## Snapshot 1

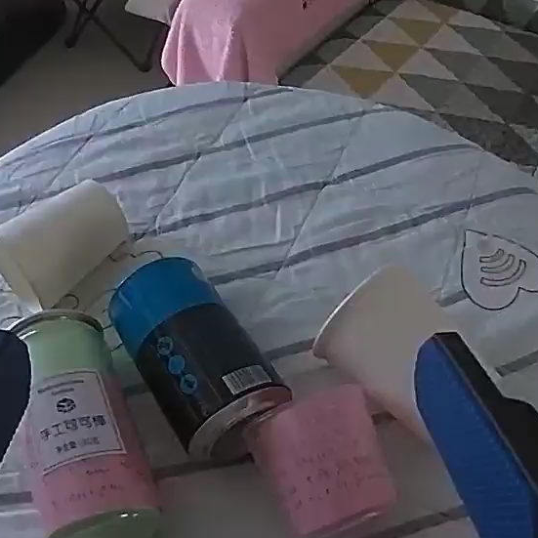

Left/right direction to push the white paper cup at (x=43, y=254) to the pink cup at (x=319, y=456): right.
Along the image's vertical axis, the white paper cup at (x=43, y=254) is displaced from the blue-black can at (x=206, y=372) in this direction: up.
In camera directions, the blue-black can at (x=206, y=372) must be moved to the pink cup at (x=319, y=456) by 2.1 inches right, 1.3 inches down and 1.4 inches back.
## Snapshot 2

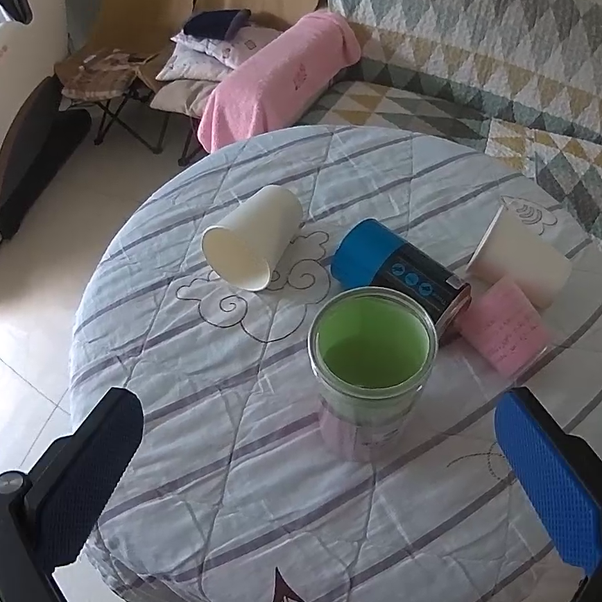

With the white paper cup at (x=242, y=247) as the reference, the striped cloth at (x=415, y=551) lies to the right in the picture.
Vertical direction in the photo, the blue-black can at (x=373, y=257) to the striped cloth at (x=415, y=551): down.
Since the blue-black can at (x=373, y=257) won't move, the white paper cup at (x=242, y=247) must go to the right in the image to meet it.
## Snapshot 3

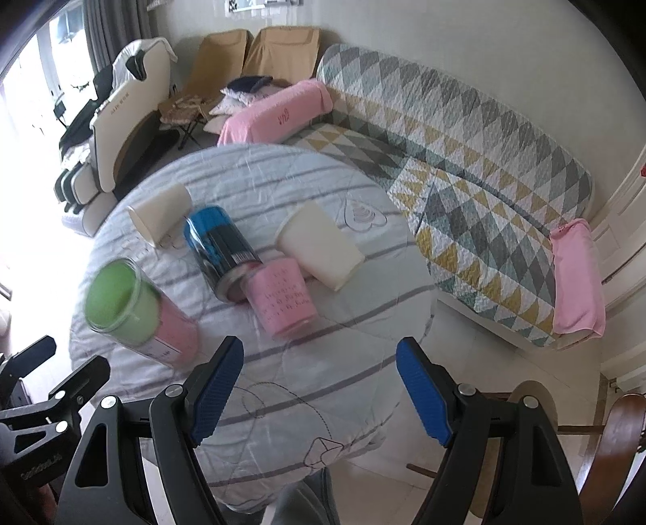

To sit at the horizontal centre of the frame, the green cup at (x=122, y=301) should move right.
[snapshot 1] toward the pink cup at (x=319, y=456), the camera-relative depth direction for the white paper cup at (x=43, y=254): closer
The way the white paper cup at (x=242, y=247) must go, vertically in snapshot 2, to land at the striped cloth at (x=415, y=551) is down.
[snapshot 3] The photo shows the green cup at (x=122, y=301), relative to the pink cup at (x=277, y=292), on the left.
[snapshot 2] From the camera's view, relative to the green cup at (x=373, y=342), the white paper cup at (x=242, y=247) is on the left.
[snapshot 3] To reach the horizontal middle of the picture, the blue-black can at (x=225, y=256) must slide right.
